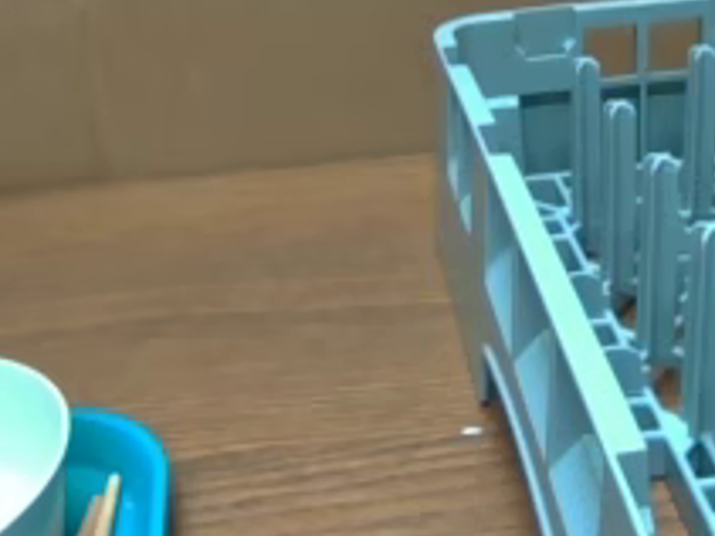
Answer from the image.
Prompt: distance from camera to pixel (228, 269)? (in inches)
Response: 21.2 in

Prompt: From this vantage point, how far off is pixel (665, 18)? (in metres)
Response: 0.505 m

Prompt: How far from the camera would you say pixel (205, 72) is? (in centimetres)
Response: 60.5 cm

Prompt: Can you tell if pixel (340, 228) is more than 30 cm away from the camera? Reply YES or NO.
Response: YES

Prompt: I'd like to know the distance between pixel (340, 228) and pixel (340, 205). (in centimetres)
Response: 2.7 cm

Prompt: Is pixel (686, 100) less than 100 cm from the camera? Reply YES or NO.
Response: YES

